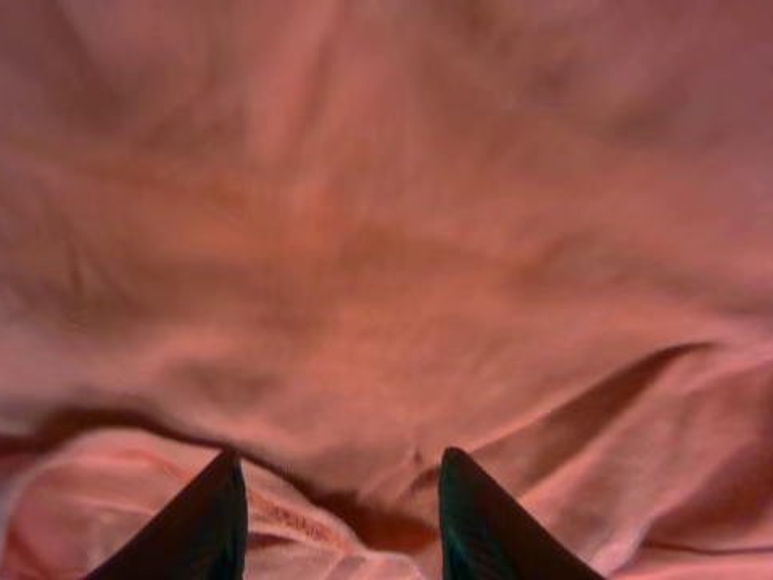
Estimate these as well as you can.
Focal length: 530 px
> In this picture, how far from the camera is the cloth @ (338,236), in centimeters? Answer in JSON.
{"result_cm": 12.9}
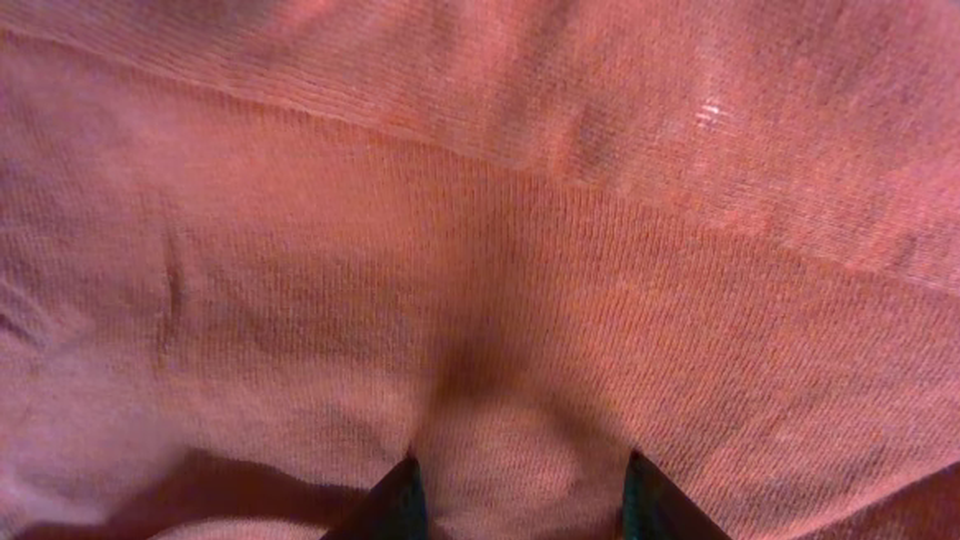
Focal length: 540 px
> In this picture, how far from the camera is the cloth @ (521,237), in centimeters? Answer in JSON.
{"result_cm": 9.0}
